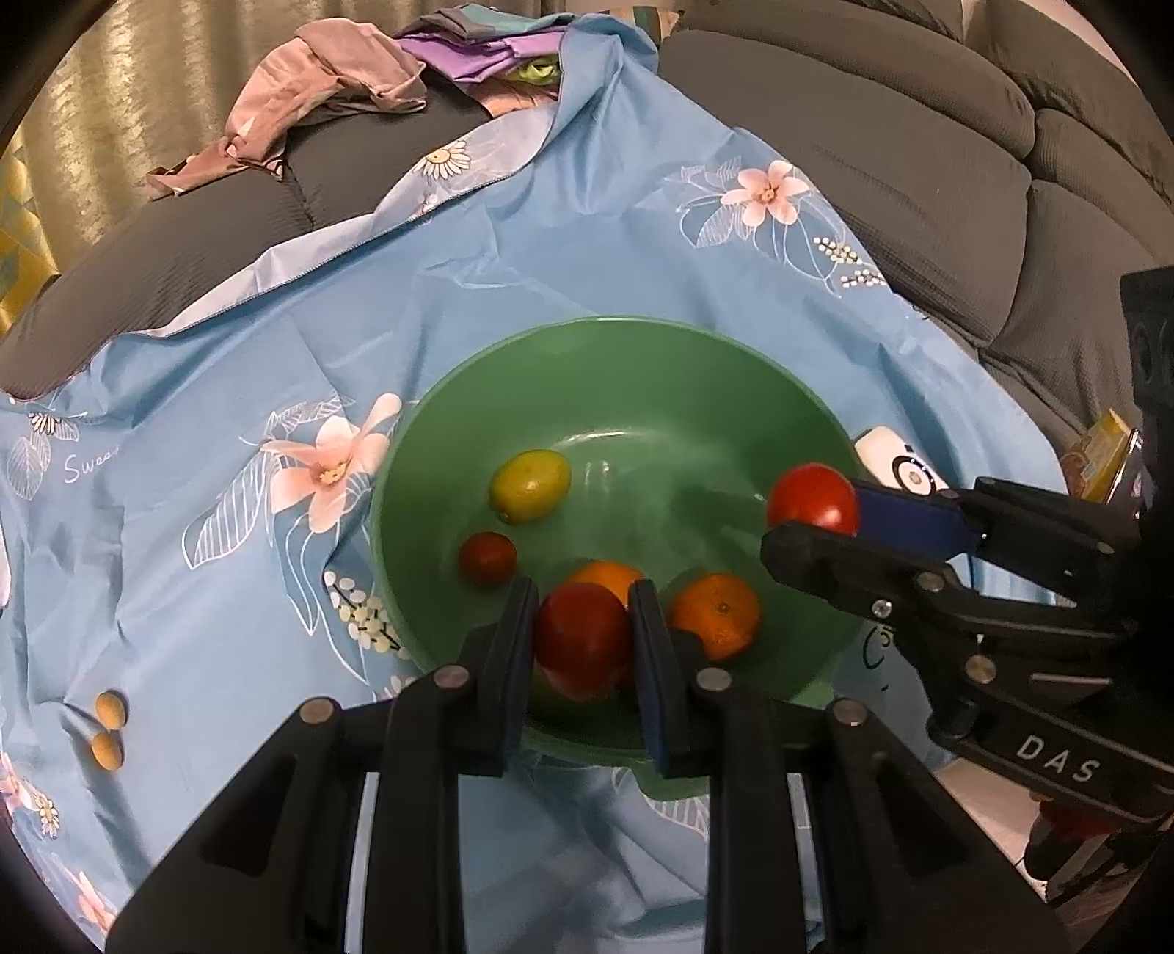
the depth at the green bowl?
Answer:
I'd estimate 10.2 inches.
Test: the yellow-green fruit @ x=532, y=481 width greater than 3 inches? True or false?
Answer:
False
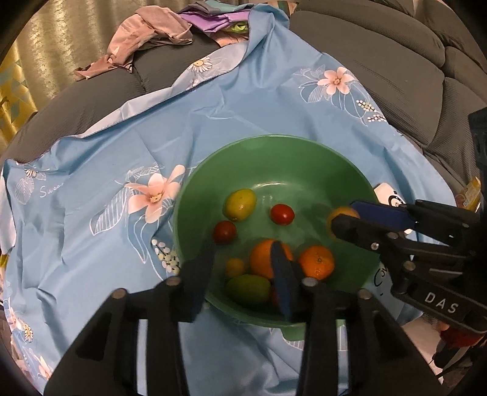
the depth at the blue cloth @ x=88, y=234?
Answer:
I'd estimate 8.2 inches.
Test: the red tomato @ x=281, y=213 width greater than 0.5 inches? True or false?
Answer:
True
